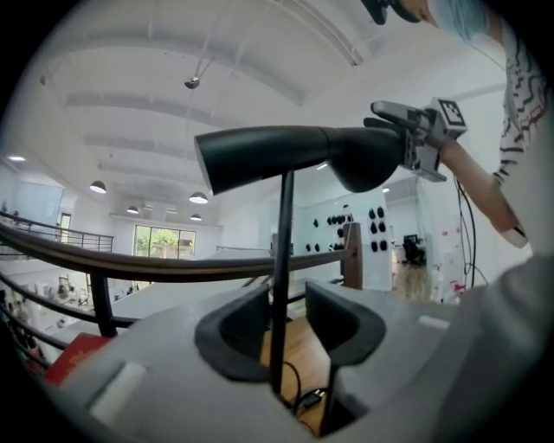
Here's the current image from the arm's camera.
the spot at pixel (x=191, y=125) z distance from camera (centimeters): 258.7
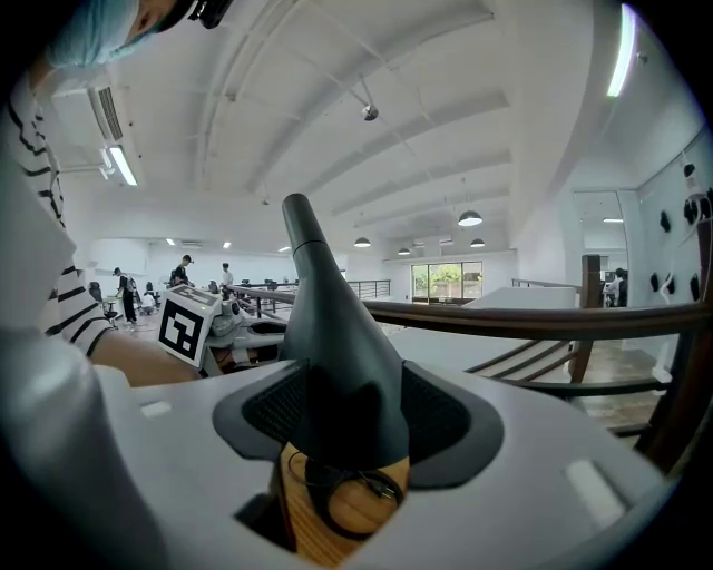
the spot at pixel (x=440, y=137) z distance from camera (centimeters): 266.3
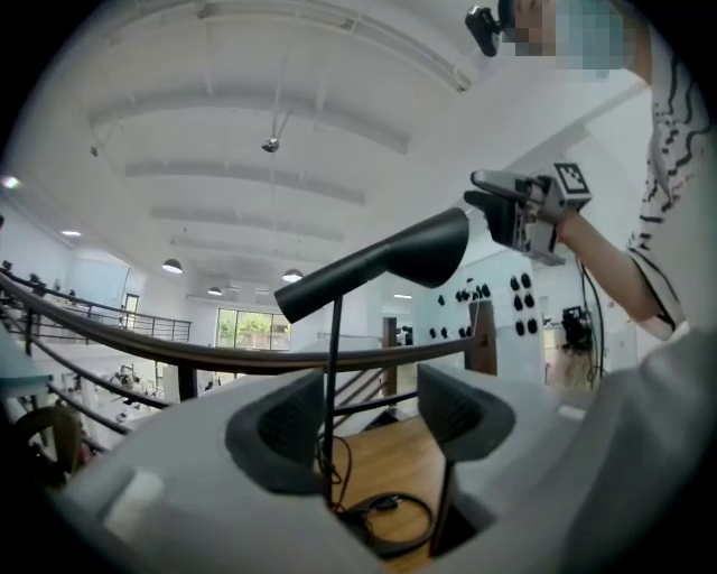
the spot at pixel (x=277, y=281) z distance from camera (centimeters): 722.9
